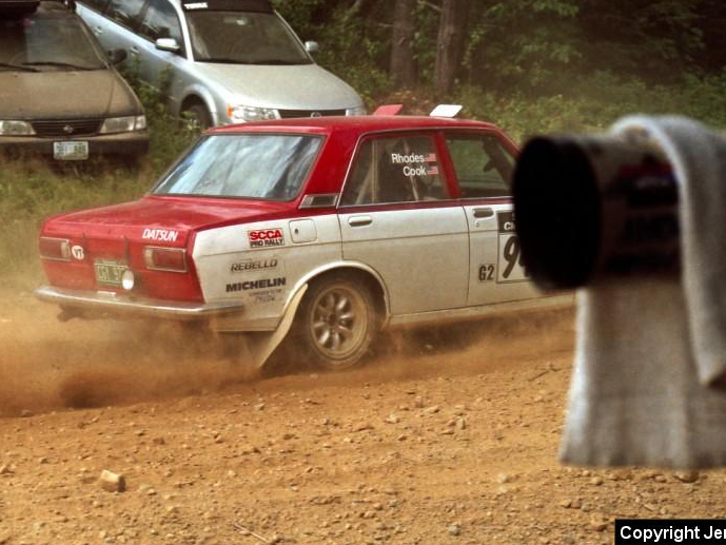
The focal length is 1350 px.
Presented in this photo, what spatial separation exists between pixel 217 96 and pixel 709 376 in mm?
13158

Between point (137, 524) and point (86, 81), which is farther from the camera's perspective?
point (86, 81)

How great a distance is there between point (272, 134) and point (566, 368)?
2.41m

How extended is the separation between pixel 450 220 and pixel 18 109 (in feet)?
20.3

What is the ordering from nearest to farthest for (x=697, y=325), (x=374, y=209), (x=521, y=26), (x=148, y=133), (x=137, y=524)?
(x=697, y=325), (x=137, y=524), (x=374, y=209), (x=148, y=133), (x=521, y=26)

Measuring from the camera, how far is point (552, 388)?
25.6 feet

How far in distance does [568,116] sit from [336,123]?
35.9ft

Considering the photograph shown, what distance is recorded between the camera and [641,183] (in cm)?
146

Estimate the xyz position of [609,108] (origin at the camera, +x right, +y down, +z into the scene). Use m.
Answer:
(3.63, -2.42, 19.95)

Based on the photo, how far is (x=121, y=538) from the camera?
16.6ft

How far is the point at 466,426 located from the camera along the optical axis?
22.5ft

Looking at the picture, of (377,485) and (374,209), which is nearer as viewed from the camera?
(377,485)

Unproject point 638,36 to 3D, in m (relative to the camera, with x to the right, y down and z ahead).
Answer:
(4.66, -4.00, 22.94)

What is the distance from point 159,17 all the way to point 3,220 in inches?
186

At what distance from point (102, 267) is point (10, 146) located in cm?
534

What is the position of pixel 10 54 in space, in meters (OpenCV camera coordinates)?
(-3.69, -2.28, 14.12)

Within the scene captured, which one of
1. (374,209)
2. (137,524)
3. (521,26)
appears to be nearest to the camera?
(137,524)

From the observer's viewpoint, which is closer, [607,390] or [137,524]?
[607,390]

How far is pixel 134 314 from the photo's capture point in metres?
7.91

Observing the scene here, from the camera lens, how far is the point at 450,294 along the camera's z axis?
8.68 meters

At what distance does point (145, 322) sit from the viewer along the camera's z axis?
8.27 meters

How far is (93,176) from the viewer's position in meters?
13.6

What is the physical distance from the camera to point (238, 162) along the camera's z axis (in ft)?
28.6
